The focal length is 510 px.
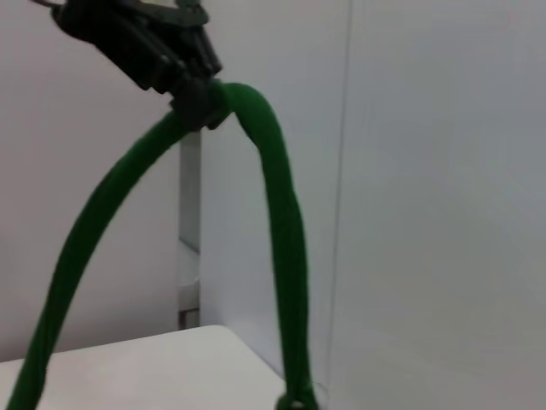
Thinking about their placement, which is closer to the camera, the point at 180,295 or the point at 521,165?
the point at 521,165

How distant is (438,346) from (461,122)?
0.200 meters

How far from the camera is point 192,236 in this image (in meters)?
0.965

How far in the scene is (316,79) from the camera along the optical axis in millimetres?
599

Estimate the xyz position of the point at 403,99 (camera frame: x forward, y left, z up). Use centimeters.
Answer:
(48.8, -11.7, 10.0)

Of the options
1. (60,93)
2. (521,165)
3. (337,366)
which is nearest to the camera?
(521,165)

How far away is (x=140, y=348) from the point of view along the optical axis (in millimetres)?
773

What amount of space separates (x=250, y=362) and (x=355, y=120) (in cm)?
38.5

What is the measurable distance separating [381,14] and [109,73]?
0.461 m

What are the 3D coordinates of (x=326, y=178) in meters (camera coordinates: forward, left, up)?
(0.594, -0.055, 0.032)

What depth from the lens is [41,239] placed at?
2.571 ft

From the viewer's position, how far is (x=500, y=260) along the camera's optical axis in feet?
1.347

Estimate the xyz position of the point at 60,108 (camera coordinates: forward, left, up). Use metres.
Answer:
(0.767, 0.321, 0.144)

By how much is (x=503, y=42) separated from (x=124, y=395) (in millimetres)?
567

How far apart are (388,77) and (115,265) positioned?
55.4 cm

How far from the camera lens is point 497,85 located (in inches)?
15.87

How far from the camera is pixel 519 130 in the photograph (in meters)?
0.391

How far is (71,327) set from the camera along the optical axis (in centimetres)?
82.6

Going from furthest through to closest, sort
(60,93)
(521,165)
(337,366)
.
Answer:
(60,93)
(337,366)
(521,165)

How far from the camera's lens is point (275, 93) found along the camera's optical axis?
0.670 m

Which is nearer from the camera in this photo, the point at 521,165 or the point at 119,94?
the point at 521,165

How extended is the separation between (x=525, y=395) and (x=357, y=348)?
196 mm

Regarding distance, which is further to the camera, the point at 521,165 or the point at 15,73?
the point at 15,73
